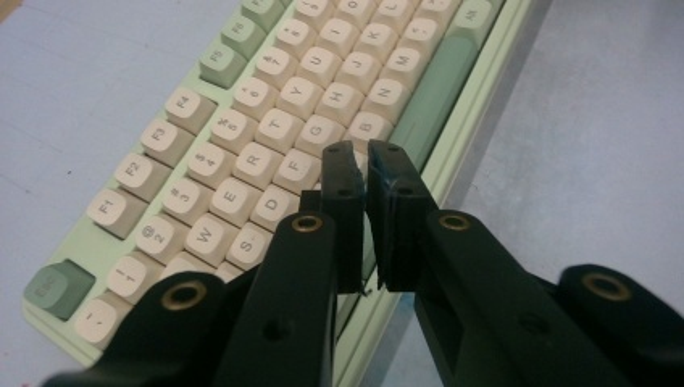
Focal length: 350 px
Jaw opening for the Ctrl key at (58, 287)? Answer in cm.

About 1.9 cm.

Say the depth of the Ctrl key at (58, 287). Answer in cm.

13.9 cm from the camera.

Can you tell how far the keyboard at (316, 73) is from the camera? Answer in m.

I'd estimate 0.164 m.

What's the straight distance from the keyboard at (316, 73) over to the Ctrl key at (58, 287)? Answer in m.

Around 0.141 m.

